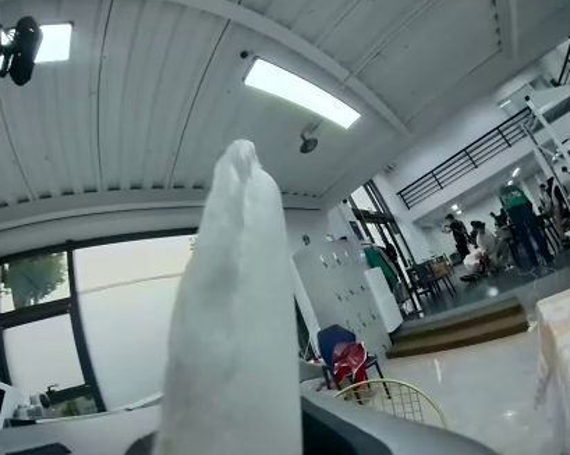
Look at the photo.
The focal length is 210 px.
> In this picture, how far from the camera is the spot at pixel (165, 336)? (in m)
1.756 metres.
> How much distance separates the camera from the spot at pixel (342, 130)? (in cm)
268.1 centimetres.
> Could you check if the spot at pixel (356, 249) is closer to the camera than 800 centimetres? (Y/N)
Y.
